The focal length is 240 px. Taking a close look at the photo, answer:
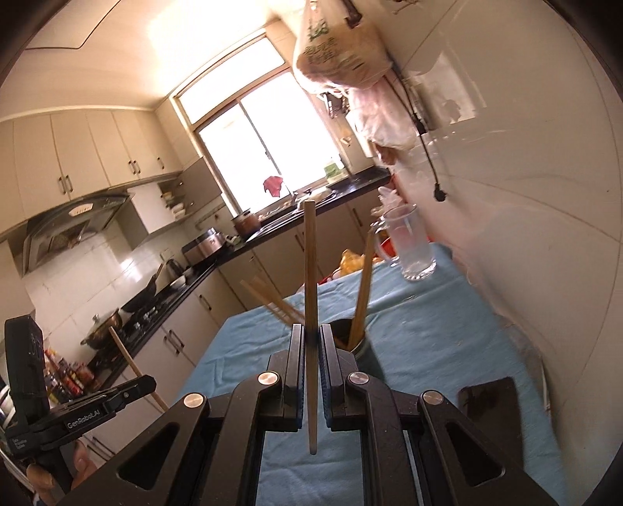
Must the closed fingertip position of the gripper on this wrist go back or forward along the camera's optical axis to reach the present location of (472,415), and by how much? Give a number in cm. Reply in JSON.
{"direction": "forward", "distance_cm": 4.9}

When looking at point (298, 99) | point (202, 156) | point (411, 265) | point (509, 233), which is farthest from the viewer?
point (202, 156)

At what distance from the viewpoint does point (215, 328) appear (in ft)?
4.975

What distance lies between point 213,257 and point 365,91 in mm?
1671

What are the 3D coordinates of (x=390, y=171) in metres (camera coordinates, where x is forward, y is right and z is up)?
(1.283, 0.501, 0.582)

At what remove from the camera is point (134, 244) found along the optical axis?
5.157ft

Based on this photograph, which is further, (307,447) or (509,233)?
(509,233)

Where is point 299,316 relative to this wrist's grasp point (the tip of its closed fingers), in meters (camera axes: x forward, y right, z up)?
(0.180, -0.011, -0.026)

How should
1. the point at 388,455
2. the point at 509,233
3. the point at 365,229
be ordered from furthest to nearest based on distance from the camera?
the point at 365,229 → the point at 509,233 → the point at 388,455

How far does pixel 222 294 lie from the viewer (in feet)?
5.700

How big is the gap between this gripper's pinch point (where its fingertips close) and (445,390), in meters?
0.239

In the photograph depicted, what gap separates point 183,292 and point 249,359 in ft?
3.659

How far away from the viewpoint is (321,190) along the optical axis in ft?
5.485

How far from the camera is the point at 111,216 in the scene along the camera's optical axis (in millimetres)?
1250

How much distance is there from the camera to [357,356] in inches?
10.44

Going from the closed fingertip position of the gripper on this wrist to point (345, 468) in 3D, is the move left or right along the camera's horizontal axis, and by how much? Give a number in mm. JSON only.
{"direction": "right", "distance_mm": 45}

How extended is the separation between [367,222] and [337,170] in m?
0.676

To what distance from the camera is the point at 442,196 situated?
58.6 centimetres

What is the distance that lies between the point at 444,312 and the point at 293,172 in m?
1.912

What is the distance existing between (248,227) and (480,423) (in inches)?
79.29

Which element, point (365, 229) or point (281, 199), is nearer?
point (365, 229)

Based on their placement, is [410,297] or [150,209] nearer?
[410,297]

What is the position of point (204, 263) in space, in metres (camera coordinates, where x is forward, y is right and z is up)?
(1.818, -0.833, 0.045)

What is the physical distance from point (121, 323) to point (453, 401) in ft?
4.932

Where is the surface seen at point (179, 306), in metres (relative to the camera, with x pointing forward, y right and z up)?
(1.302, -0.779, -0.225)

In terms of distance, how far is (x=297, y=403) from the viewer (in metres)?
0.072

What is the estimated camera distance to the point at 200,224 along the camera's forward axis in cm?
223.2
